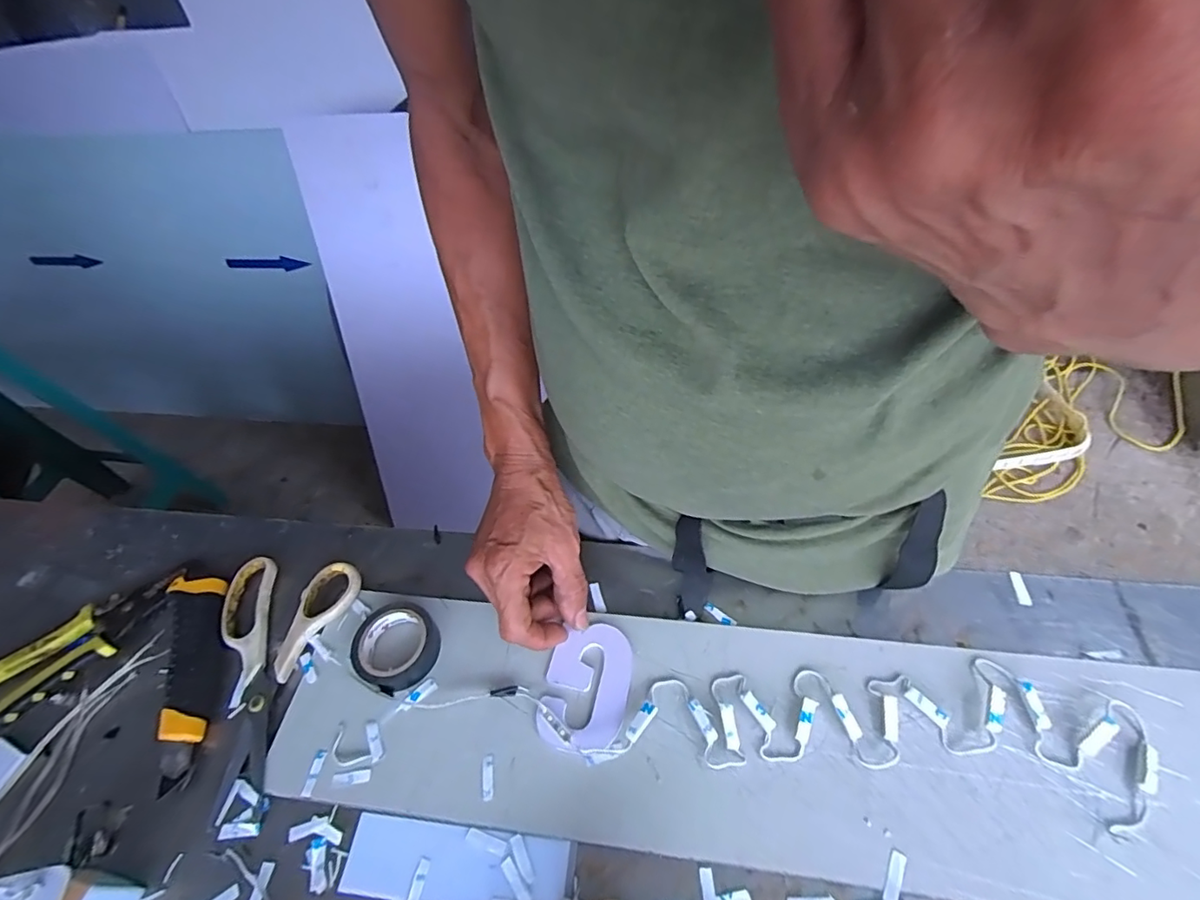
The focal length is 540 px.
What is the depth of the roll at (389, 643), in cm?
39.1
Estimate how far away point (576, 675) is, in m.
0.37
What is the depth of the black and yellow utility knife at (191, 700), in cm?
39.4
